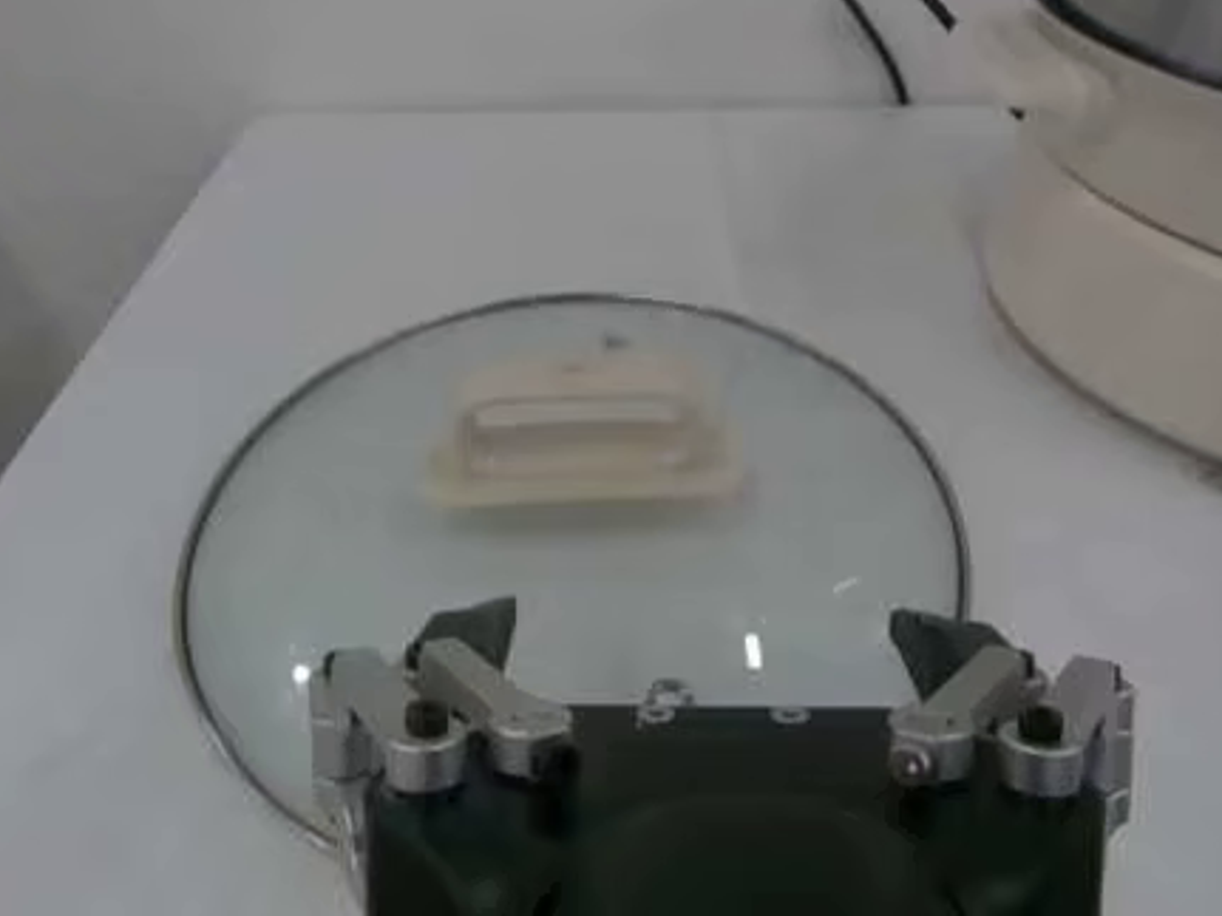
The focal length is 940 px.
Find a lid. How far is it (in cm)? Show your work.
Position in the image: (718, 577)
Edges: (175, 625), (927, 450)
Apparent size = sqrt((927 - 175)**2 + (625 - 450)**2) = 772 px
Real size ~ 27.9 cm
Distance = focal length * real size / apparent size = 940 * 27.9 / 772 = 34.0 cm
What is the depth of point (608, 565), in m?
0.329
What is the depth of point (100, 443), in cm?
37.9
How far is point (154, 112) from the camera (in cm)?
61.4
